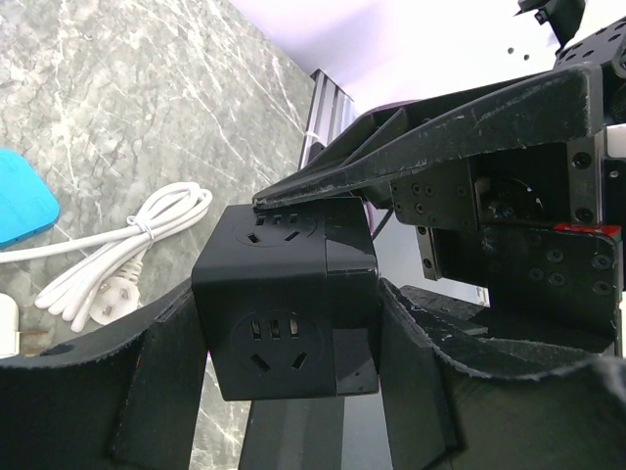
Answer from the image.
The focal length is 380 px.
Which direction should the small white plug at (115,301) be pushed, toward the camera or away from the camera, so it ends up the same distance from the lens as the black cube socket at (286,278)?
Toward the camera
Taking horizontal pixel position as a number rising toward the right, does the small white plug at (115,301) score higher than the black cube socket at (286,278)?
No
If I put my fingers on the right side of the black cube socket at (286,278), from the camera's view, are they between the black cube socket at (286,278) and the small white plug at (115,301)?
No
